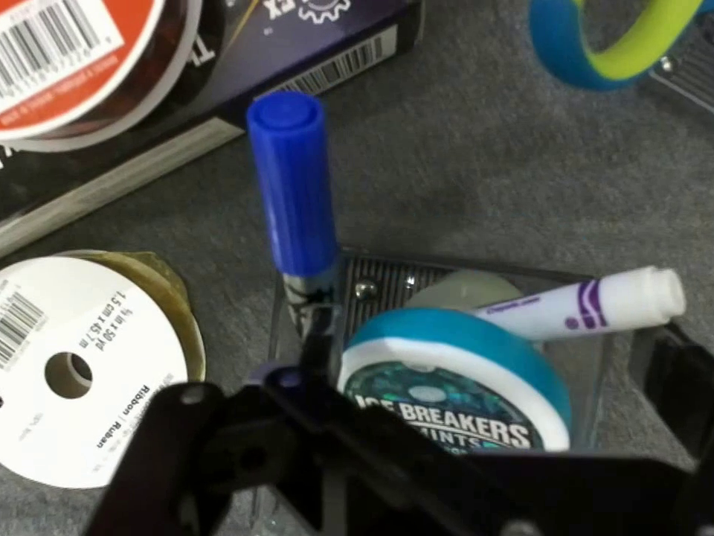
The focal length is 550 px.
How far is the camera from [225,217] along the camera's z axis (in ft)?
0.771

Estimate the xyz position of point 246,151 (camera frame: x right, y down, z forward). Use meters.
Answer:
(-0.045, -0.048, 0.229)

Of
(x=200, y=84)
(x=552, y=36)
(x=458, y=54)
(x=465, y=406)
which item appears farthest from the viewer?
(x=458, y=54)

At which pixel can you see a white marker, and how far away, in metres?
(568, 308), 0.143 metres

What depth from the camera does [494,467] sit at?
89 mm

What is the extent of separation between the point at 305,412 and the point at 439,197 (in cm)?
14.3

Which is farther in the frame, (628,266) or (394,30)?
(628,266)

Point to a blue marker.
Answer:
(293, 186)

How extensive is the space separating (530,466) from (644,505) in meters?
0.018

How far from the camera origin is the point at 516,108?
0.220m

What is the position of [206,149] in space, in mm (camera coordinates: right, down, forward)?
(-58, -46, 216)

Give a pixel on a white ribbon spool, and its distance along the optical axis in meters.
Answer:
(26, 372), 0.234 meters

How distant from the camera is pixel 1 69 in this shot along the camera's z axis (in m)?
0.145

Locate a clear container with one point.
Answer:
(391, 275)

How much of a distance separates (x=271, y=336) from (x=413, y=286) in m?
0.066

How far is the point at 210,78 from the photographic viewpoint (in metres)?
0.170

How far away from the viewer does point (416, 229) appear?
23.0 cm

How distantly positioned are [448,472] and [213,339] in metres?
0.182

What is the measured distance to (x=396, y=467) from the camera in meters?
0.083

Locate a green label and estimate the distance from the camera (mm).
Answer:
[435, 394], 152 mm

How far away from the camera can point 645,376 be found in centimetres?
14.9

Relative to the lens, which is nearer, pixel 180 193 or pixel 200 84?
pixel 200 84
